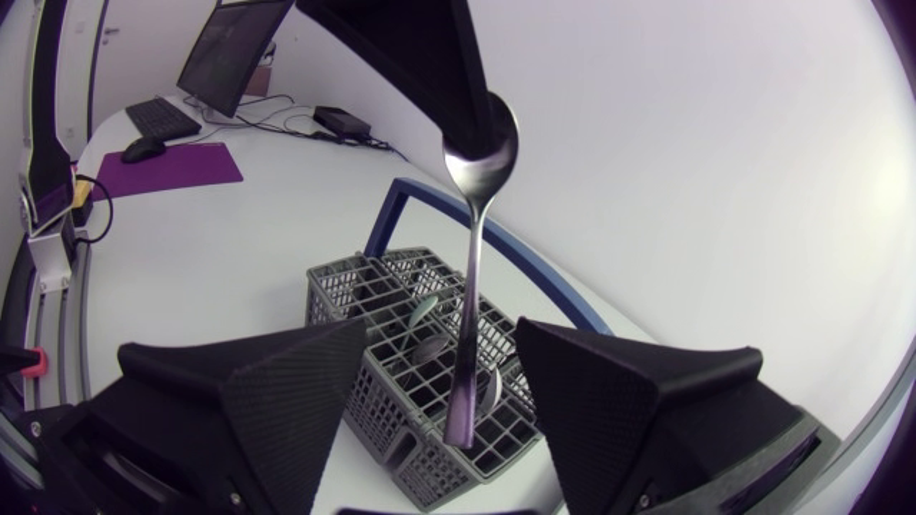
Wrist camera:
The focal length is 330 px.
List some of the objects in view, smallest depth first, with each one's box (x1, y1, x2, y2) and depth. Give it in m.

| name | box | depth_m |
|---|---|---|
| gray plastic cutlery basket | [306, 249, 541, 511] | 0.209 |
| black computer monitor | [177, 0, 292, 117] | 0.716 |

